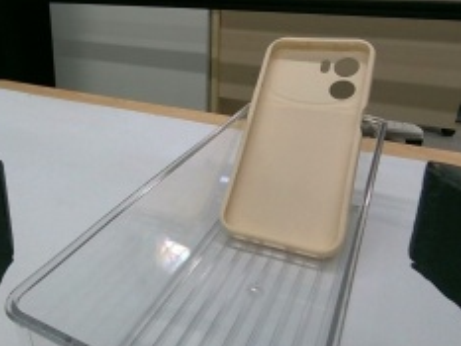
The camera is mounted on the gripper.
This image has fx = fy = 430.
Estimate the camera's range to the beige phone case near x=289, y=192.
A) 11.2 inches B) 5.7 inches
A

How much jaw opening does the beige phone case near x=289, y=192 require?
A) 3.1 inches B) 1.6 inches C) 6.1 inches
A

